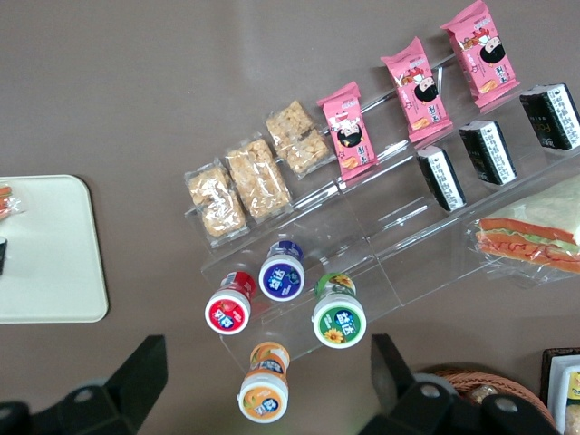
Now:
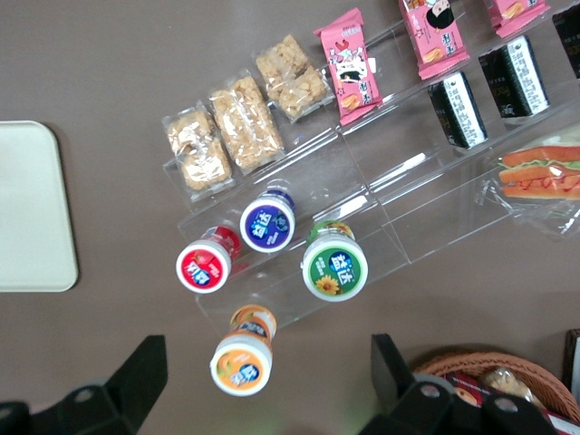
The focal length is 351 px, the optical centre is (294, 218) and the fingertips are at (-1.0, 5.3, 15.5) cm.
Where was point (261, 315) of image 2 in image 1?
[277, 352]
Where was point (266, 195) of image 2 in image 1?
[279, 250]
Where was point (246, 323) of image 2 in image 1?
[265, 362]
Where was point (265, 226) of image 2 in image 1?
[279, 280]
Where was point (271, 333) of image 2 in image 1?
[286, 367]
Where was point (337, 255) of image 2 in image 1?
[341, 313]
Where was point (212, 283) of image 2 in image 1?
[235, 326]
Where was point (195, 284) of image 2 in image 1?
[221, 327]
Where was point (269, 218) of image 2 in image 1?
[283, 274]
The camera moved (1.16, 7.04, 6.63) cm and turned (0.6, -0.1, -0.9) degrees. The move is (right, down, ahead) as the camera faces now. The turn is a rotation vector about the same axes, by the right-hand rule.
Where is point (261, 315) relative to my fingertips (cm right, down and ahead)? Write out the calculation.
Same point in image 1: (277, 352)
Lens distortion: small
Corrected for the turn = (277, 352) rotated by (-0.6, 0.1, 0.9) degrees = (275, 356)
Disparity in y = 356 - 315 = 41 px
Pixels from centre = 356 - 218 = 138 px
Depth = (focal length * move down - pixels from centre * move ahead) / disparity = (351 * 7.04 - 138 * 6.63) / 41 = (2471.04 - 914.94) / 41 = 1556.1 / 41 = 38.0 cm
Right of the camera = (x - centre x) * depth / focal length = (261 - 294) * 38.0 / 351 = -3.6 cm
Down from the camera = (y - centre y) * depth / focal length = (315 - 218) * 38.0 / 351 = 10.5 cm
From the fingertips = (right, down, depth) - fingertips = (-3.6, 10.5, 38.0) - (-1.0, 5.3, 15.5) = (-2.6, 5.2, 22.5) cm
Between the fingers? no
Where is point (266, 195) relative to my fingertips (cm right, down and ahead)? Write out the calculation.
Same point in image 1: (279, 250)
Lens distortion: small
Corrected for the turn = (279, 250) rotated by (-0.6, 0.1, 0.9) degrees = (279, 253)
Disparity in y = 253 - 195 = 58 px
Pixels from centre = 253 - 218 = 35 px
Depth = (focal length * move down - pixels from centre * move ahead) / disparity = (351 * 7.04 - 35 * 6.63) / 58 = (2471.04 - 232.05) / 58 = 2238.99 / 58 = 38.6 cm
Right of the camera = (x - centre x) * depth / focal length = (266 - 294) * 38.6 / 351 = -3.1 cm
Down from the camera = (y - centre y) * depth / focal length = (195 - 218) * 38.6 / 351 = -2.5 cm
From the fingertips = (right, down, depth) - fingertips = (-3.1, -2.5, 38.6) - (-1.0, 5.3, 15.5) = (-2.1, -7.8, 23.1) cm
Between the fingers? no
